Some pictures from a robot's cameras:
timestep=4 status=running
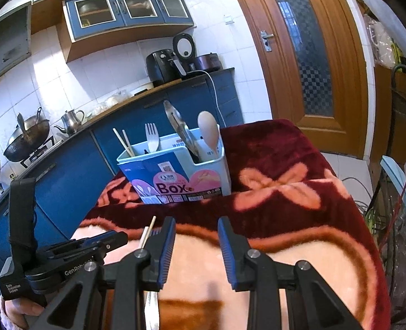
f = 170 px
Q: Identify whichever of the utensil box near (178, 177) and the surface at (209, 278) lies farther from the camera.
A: I think the utensil box near (178, 177).
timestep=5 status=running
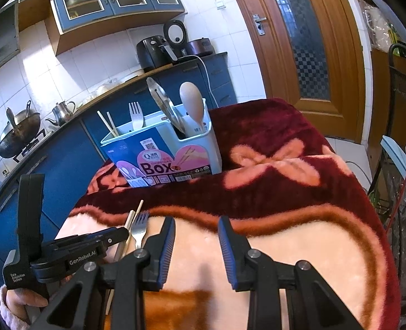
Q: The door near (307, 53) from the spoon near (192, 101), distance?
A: Close to 1267 mm.
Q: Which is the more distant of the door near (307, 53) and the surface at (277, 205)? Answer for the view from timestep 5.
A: The door near (307, 53) is further away.
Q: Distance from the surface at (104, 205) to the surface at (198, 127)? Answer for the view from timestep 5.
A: ~241 mm
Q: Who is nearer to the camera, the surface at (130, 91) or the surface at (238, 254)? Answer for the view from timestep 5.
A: That's the surface at (238, 254).
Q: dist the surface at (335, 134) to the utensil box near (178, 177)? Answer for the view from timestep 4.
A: About 1390 mm.
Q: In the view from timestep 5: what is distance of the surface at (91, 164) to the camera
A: The depth is 641 mm.
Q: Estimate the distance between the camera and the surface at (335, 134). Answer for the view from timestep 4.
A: I'd say 1060 mm.
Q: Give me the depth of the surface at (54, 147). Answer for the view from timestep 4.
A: It's roughly 495 mm from the lens.
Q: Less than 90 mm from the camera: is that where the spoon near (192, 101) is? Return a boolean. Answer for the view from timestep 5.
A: false
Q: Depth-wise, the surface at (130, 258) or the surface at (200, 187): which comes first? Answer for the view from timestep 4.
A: That's the surface at (130, 258).
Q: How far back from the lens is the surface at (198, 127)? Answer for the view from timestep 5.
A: Estimated at 294 mm.
